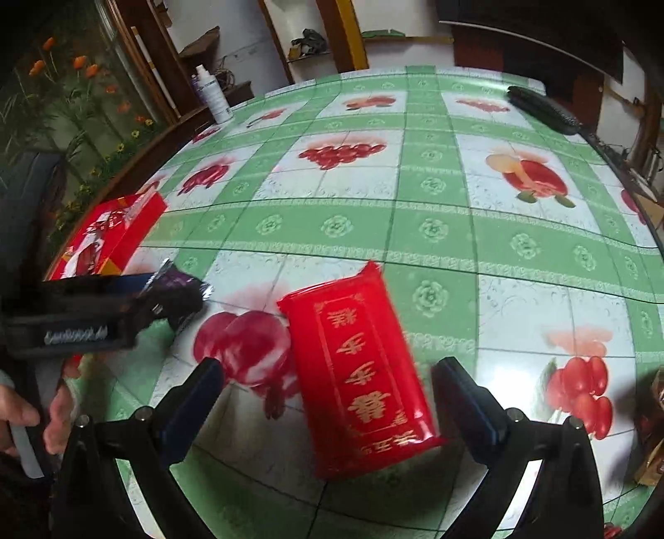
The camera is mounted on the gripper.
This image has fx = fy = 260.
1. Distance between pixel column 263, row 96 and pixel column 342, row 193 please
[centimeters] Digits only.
50.5
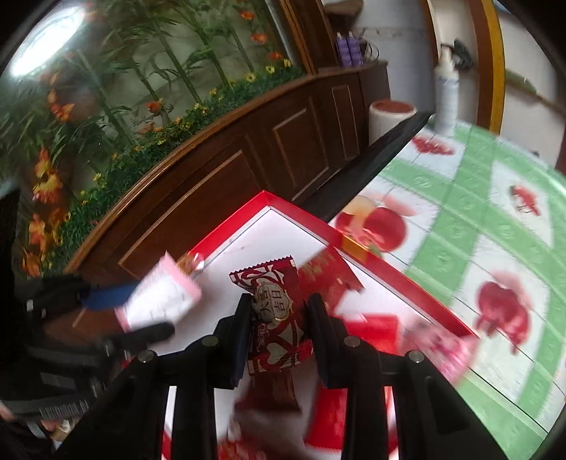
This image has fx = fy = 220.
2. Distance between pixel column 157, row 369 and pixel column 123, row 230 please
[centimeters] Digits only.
79.2
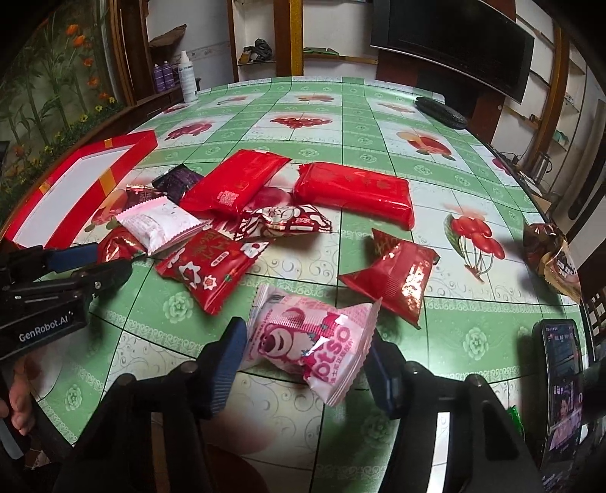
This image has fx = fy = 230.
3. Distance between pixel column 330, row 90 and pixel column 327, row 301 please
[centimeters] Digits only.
59.2
